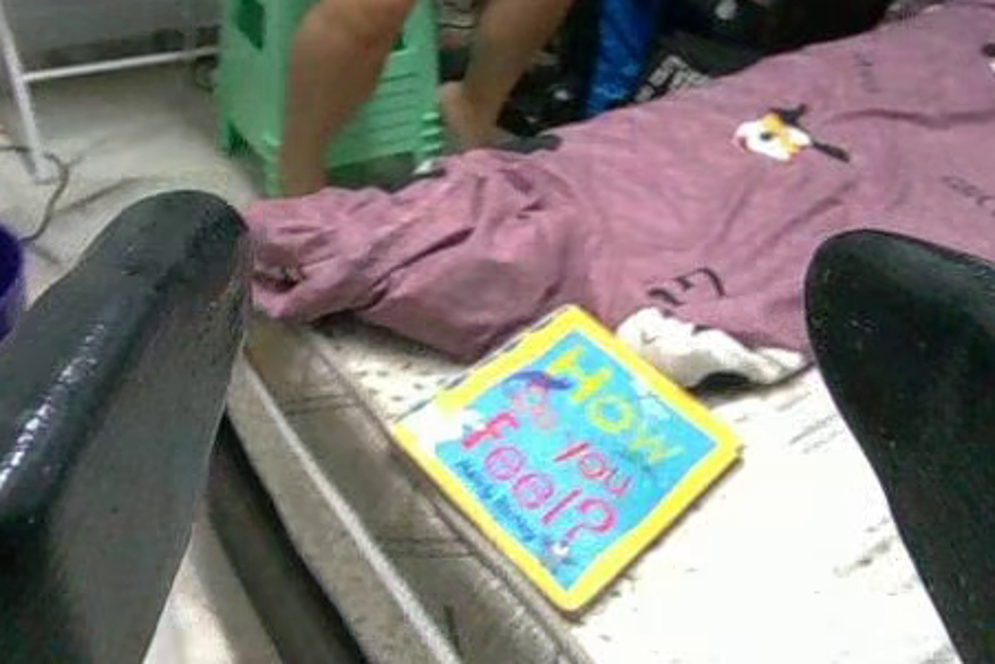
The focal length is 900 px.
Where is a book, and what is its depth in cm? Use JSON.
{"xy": [565, 446], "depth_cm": 59.1}
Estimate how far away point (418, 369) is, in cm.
66.8
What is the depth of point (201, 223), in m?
0.09
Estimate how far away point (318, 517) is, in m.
0.68
